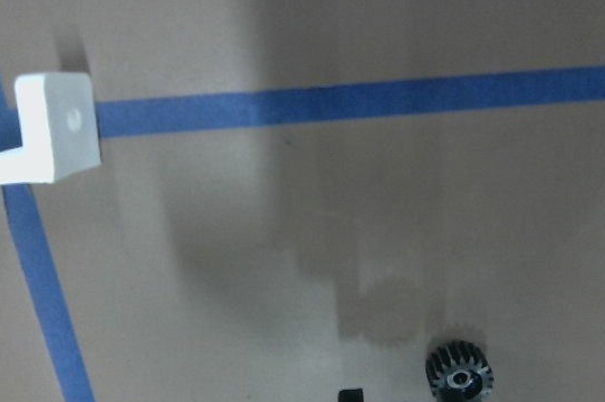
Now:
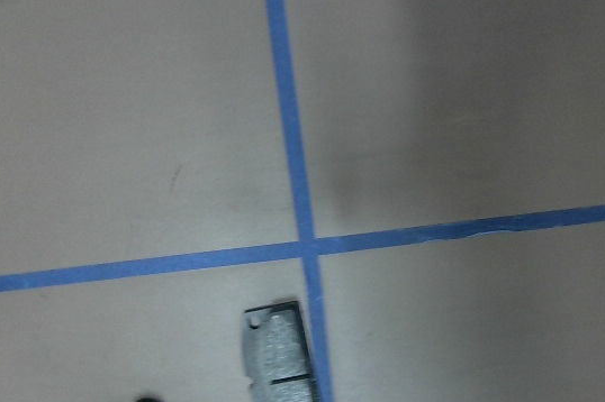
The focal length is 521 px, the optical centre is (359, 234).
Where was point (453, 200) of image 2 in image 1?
out of view
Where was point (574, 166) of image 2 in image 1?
out of view
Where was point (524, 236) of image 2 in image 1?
out of view
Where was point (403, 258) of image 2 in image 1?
out of view
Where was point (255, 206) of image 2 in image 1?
out of view
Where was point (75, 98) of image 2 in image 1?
out of view
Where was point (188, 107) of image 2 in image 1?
out of view
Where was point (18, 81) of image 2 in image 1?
out of view
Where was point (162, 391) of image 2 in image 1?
[478, 329]
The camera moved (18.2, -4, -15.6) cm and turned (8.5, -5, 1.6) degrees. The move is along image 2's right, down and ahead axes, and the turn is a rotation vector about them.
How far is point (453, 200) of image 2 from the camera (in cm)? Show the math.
In image 1: out of view, so can't triangulate
Depth by eye ≈ 30.3 cm
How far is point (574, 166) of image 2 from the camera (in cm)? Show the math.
In image 1: out of view, so can't triangulate
Depth by eye ≈ 29.9 cm
